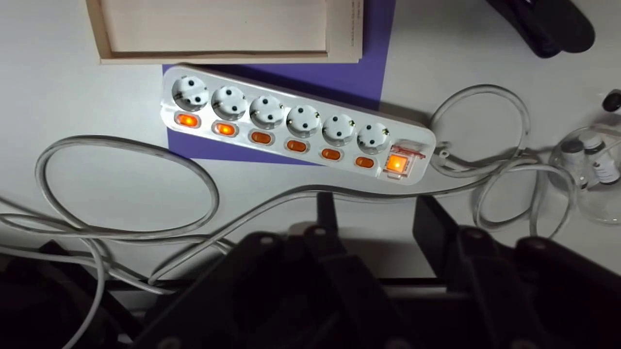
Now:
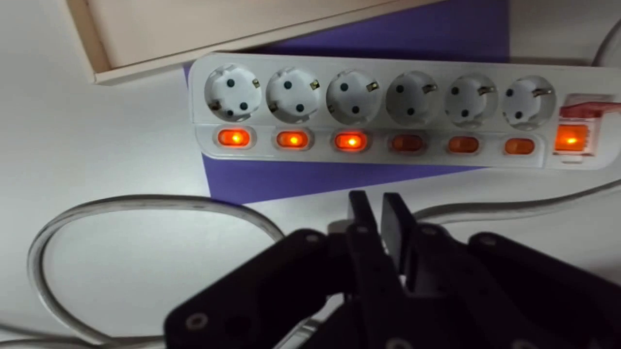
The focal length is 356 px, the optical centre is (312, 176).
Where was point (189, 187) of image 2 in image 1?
[154, 140]
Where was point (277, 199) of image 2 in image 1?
[213, 160]
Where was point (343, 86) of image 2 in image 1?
[265, 101]
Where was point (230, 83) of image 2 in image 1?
[191, 83]
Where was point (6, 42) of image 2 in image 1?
[37, 17]
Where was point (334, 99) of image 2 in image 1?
[256, 108]
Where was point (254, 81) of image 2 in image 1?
[205, 88]
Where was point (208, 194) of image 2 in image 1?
[167, 147]
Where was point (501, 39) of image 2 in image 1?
[377, 89]
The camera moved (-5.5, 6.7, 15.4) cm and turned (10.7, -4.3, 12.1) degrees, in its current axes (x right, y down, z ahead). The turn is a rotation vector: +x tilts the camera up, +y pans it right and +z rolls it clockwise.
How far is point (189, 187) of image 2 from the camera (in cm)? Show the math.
Same point in image 1: (154, 140)
Lens distortion: small
With the camera's turn undone = (154, 140) rotated by (-10.7, 4.3, -12.1) degrees = (187, 237)
Disparity in y = 237 - 187 = 50 px
Pixels from centre = 237 - 176 = 61 px
Depth = (focal length · move down - pixels from centre · move ahead) / disparity = (356 · 6.7 - 61 · 15.4) / 50 = (2385.2 - 939.4) / 50 = 1445.8 / 50 = 28.9 cm
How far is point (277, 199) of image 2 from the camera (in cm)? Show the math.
Same point in image 1: (213, 160)
Lens distortion: small
With the camera's turn undone = (213, 160) rotated by (-10.7, 4.3, -12.1) degrees = (246, 244)
Disparity in y = 244 - 199 = 45 px
Pixels from centre = 244 - 176 = 68 px
Depth = (focal length · move down - pixels from centre · move ahead) / disparity = (356 · 6.7 - 68 · 15.4) / 45 = (2385.2 - 1047.2) / 45 = 1338 / 45 = 29.7 cm
